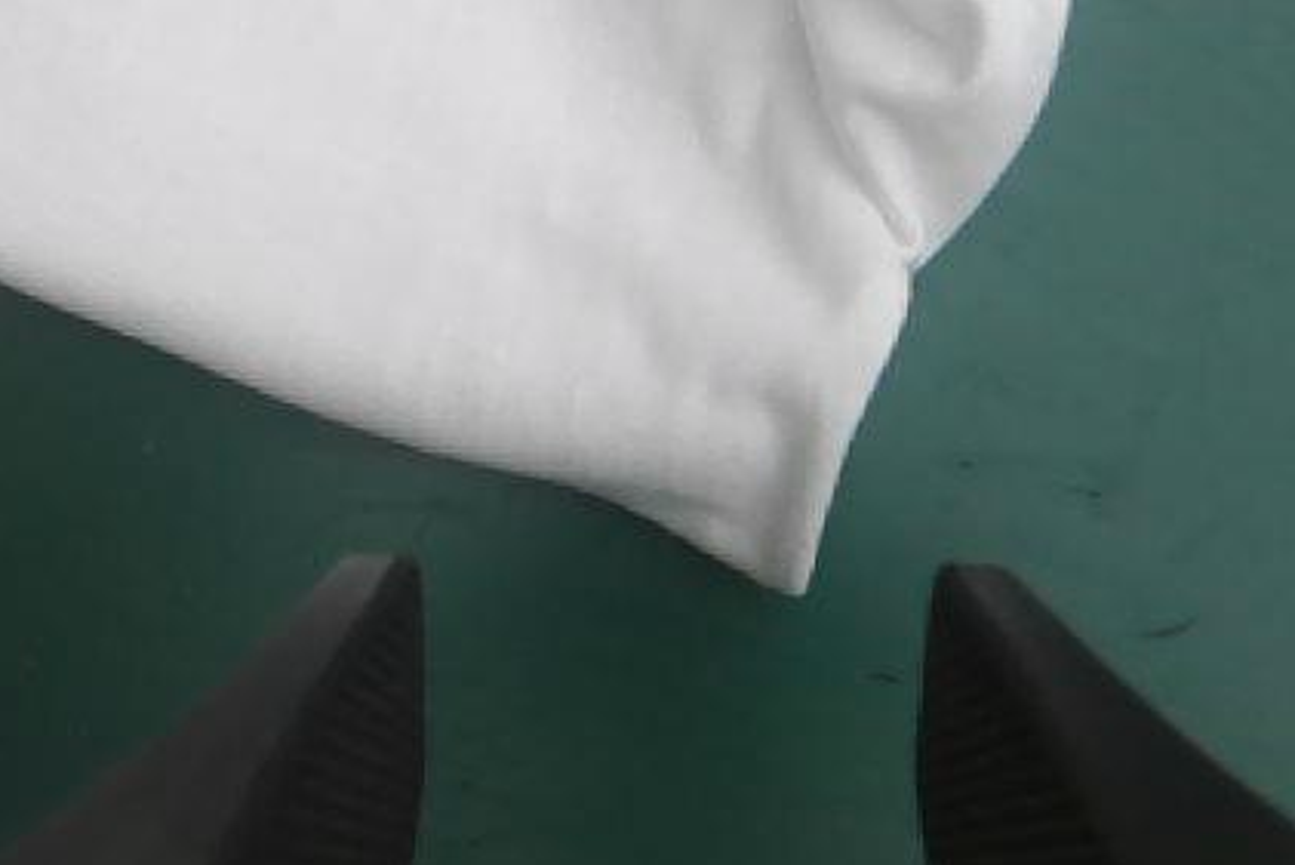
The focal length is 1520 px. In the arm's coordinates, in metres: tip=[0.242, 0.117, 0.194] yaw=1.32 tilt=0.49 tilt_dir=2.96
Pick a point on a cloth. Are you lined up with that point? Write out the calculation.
Cloth: at (484, 26)
Spot straight below the gripper: (686, 572)
Error right in the image ≈ -0.033 m
Error up in the image ≈ 0.083 m
Image right, in the arm's axes = (cos(yaw), sin(yaw)) = (cos(1.32), sin(1.32)) = (0.248, 0.969)
Image up, in the arm's axes = (-sin(yaw), cos(yaw)) = (-0.969, 0.248)
Move = error right · image right + error up · image up = -0.033 · (0.248, 0.969) + 0.083 · (-0.969, 0.248) = (-0.089, -0.011) m
Target = tip + move = (0.242, 0.117) + (-0.089, -0.011) = (0.153, 0.106) m
Distance to move = √((-0.089)² + (-0.011)²) = 0.090 m
Lined up (within 0.02 m)? 0.090 ≥ 0.02, so no
